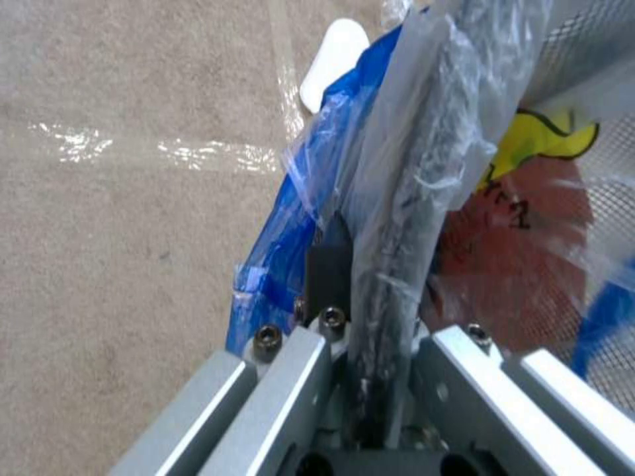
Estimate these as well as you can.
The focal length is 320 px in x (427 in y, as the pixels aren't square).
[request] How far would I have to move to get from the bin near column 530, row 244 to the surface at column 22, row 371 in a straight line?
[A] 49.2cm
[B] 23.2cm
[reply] A
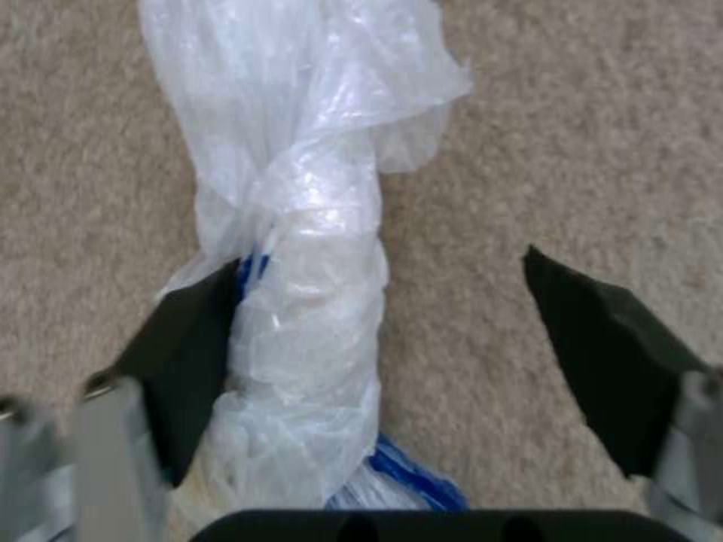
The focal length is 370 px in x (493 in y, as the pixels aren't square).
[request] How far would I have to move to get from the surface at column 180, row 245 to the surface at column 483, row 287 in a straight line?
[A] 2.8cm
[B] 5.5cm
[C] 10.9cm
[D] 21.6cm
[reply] C
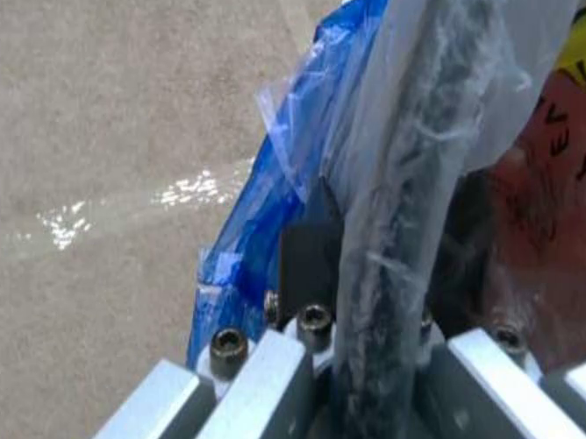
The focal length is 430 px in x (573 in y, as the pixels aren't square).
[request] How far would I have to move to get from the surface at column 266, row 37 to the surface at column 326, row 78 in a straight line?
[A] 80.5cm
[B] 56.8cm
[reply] B
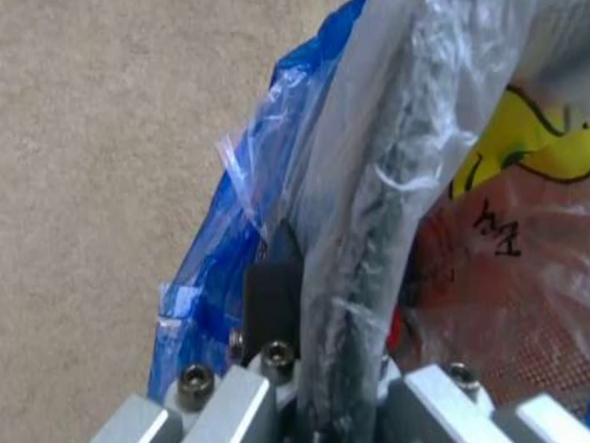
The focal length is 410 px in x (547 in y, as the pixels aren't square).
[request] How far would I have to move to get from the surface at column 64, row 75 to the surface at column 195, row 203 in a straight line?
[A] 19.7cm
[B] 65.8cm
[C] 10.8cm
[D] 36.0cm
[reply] A
